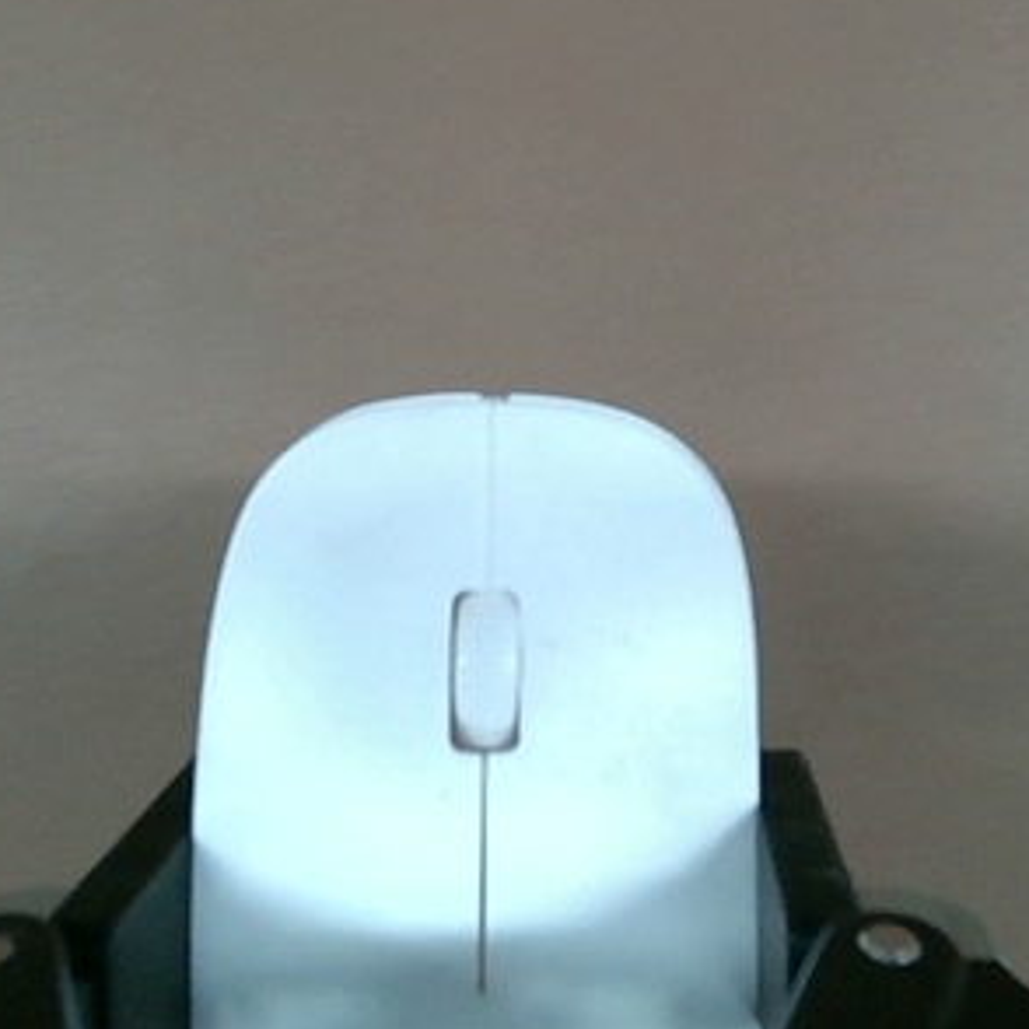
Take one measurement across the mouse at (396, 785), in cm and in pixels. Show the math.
True size ≈ 5.4 cm
Endpoints: (194, 785), (757, 785)
Apparent size = 757 - 194 = 563 px
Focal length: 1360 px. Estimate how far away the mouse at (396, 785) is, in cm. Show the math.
Distance = focal length · true size / apparent size = 1360 · 5.4 / 563 = 13.0 cm
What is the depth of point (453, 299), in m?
0.247
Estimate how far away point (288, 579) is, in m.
0.132
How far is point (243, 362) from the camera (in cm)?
24.6
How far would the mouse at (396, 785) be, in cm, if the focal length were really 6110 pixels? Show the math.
Distance = focal length · true size / apparent size = 6110 · 5.4 / 563 = 58.6 cm
